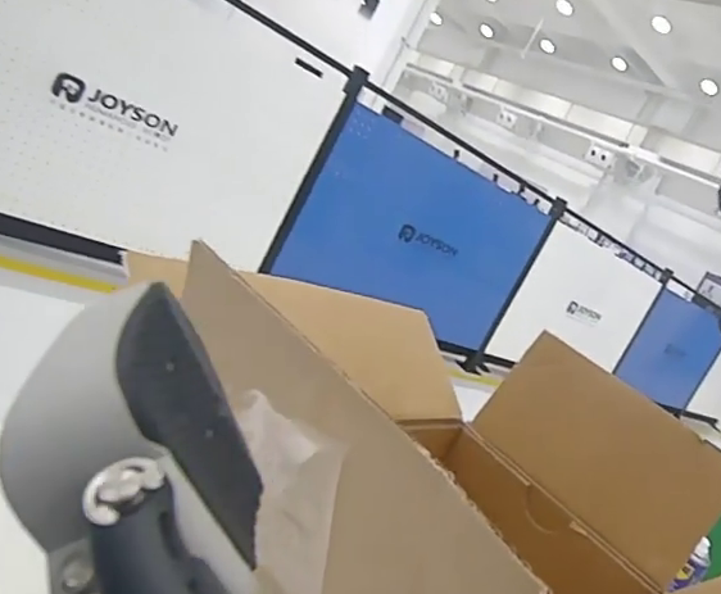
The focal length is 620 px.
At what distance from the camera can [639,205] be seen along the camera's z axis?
387.18 inches

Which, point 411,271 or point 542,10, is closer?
point 411,271

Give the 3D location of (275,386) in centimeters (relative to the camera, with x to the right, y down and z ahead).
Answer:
(-3.7, 4.0, 28.4)

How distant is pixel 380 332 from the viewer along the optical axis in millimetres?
573

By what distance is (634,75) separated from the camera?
10382 millimetres

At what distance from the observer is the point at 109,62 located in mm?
2248

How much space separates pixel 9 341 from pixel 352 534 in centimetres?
191.4

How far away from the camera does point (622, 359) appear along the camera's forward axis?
13.938 feet

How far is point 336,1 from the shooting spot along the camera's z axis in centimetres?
1245.7

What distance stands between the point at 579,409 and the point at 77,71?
7.222ft

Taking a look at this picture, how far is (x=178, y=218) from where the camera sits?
2.602 m

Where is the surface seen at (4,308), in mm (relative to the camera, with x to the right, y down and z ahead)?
(-1052, 35, 2046)

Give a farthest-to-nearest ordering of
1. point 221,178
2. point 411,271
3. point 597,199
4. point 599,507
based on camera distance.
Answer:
1. point 597,199
2. point 411,271
3. point 221,178
4. point 599,507

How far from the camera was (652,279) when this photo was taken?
13.065 feet

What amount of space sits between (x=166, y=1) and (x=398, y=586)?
237.2 centimetres

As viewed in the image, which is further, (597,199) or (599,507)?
(597,199)

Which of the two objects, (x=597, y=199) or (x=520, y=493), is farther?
(x=597, y=199)

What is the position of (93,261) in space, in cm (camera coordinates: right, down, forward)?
(-100.1, -13.6, 255.2)

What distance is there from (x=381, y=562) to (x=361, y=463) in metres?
0.038

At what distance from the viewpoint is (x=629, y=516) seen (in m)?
0.475

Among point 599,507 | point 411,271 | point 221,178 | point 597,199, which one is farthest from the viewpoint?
point 597,199

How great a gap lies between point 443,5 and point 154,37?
37.318 feet

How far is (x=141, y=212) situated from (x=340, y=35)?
11.040 metres
